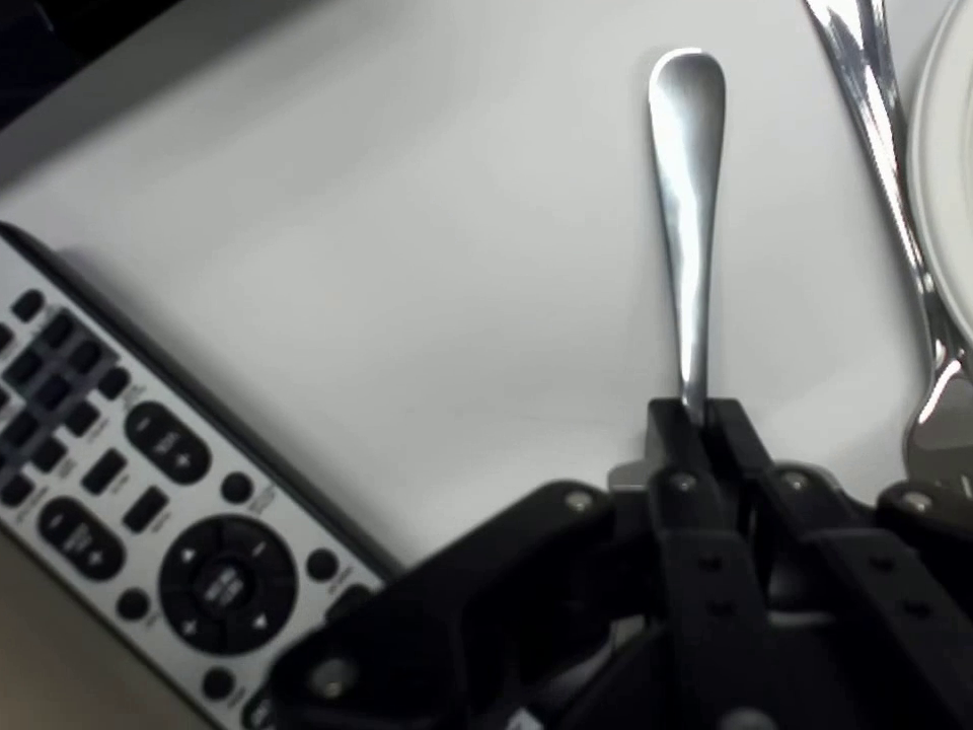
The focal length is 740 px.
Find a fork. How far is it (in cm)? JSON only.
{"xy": [882, 152], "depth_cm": 18.5}
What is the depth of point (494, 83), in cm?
19.0
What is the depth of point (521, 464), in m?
0.184
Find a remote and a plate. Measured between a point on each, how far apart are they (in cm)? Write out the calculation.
Remote: pixel (138, 456), depth ≈ 16.4 cm
Plate: pixel (939, 193), depth ≈ 17.3 cm
Offset in the image plane ≈ 19.1 cm
Depth offset = 17.3 − 16.4 = 0.9 cm
Distance = √(offset in the image plane² + depth offset²) = √(19.1² + 0.9²) = 19.1 cm
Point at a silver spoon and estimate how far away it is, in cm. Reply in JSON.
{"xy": [690, 173], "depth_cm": 18.4}
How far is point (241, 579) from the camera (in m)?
0.162
